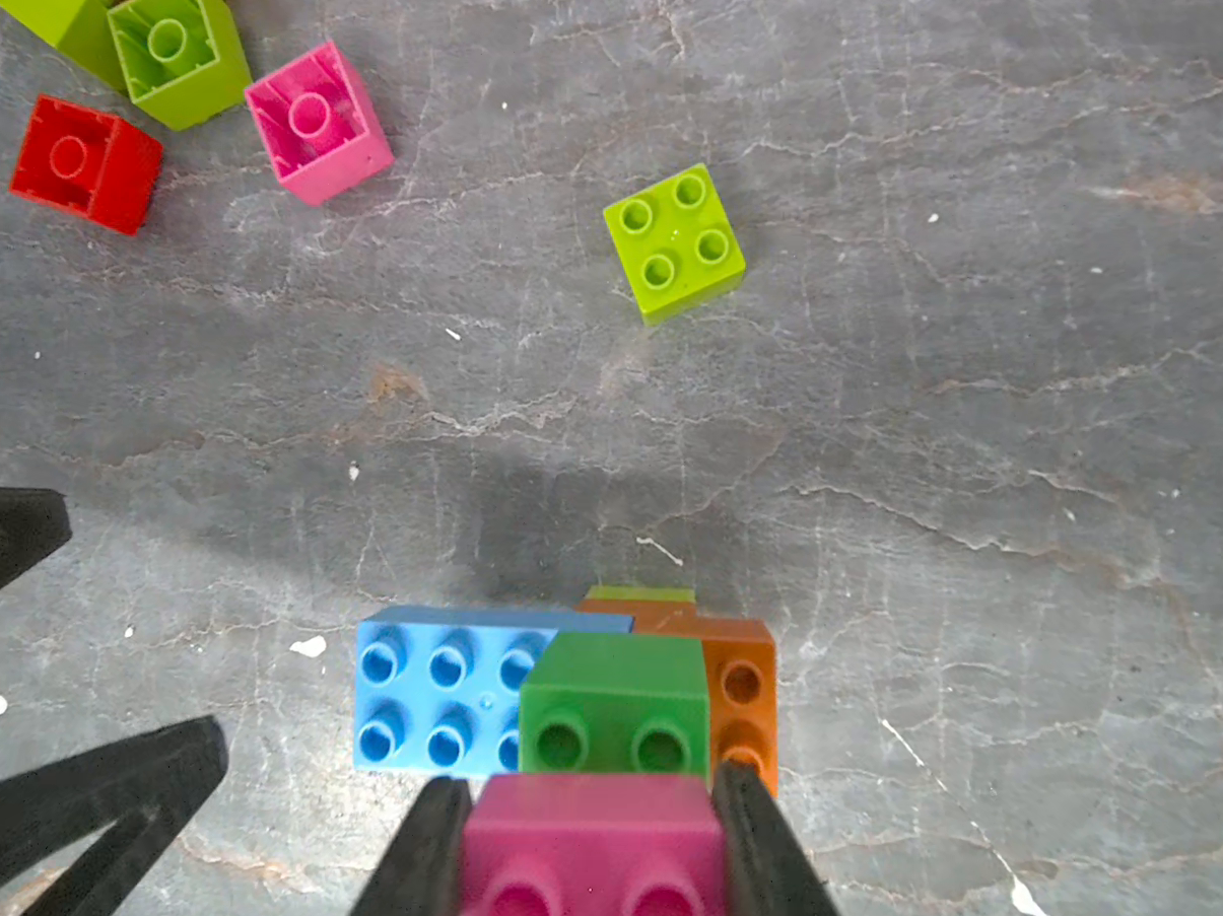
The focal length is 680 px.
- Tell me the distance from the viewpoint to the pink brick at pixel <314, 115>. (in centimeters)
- Close to 21.5 centimeters.
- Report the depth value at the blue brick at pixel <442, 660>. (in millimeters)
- Roughly 154 millimeters.
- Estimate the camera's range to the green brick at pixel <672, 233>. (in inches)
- 7.7 inches from the camera.
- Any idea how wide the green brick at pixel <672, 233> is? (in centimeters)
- 3.2 centimeters or so.
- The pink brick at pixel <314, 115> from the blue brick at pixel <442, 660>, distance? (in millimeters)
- I'd say 162 millimeters.
